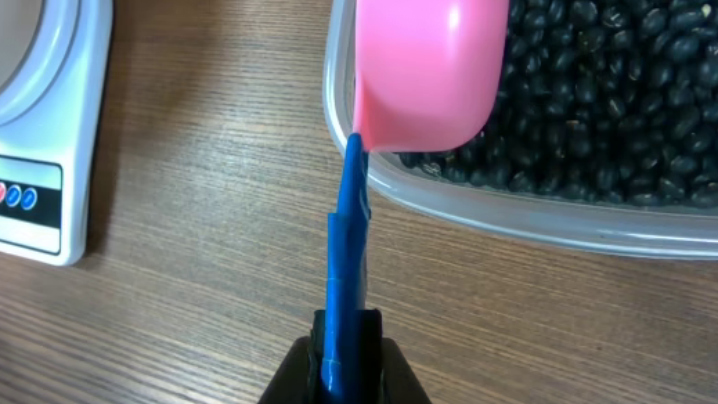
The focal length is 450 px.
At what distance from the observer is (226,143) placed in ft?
0.813

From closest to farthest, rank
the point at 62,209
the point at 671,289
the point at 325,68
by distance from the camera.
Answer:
the point at 325,68, the point at 671,289, the point at 62,209

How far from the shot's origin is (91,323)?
27.3 centimetres

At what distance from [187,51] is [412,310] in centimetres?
19.3

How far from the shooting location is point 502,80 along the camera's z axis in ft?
0.583

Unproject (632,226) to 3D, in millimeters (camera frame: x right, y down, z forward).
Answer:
(76, 7, 127)

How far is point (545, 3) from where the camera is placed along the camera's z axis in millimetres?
172

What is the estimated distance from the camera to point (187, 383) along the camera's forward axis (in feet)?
0.824

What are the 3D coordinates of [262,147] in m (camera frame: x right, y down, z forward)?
(-0.053, -0.030, 0.241)

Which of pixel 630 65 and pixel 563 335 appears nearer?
pixel 630 65

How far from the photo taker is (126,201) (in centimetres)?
26.8

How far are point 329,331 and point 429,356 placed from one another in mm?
147

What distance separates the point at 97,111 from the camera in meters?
0.264

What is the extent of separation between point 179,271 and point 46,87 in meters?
0.131

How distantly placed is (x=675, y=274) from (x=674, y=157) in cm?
5.7

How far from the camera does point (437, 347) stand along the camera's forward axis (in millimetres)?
210

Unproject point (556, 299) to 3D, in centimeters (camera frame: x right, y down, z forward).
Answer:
(8.5, 4.2, 19.6)

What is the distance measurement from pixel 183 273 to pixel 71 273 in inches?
3.42

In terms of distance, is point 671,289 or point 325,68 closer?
point 325,68

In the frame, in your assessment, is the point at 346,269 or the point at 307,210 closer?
the point at 346,269

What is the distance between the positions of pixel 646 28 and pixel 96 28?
0.275 m

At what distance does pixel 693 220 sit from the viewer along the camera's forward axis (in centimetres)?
12.5

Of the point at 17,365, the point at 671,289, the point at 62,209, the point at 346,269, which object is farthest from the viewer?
the point at 17,365
